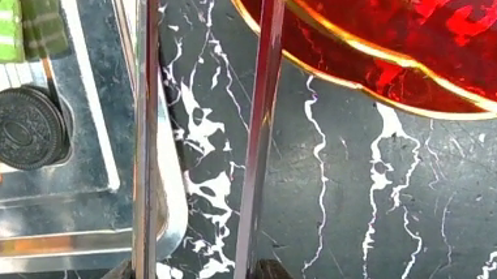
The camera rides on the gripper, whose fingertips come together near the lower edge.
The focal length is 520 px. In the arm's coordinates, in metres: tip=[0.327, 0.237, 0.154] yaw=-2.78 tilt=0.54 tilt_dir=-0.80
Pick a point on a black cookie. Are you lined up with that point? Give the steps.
Black cookie: pixel (22, 127)
Going straight down, the gripper lands at: (262, 146)
Offset right in the picture ~ -0.129 m
Offset up in the picture ~ 0.006 m
Picture right, in the arm's axes = (cos(yaw), sin(yaw)) = (cos(-2.78), sin(-2.78)) = (-0.935, -0.354)
Picture up, in the arm's axes = (-sin(yaw), cos(yaw)) = (0.354, -0.935)
Move = offset right * picture right + offset up * picture up = -0.129 * (-0.935, -0.354) + 0.006 * (0.354, -0.935) = (0.123, 0.040) m
Goal = tip + move = (0.327, 0.237) + (0.123, 0.040) = (0.450, 0.277) m
Distance to move = sqrt(0.123**2 + 0.040**2) = 0.129 m
Lined up (within 0.02 m)? 0.129 >= 0.02, so no
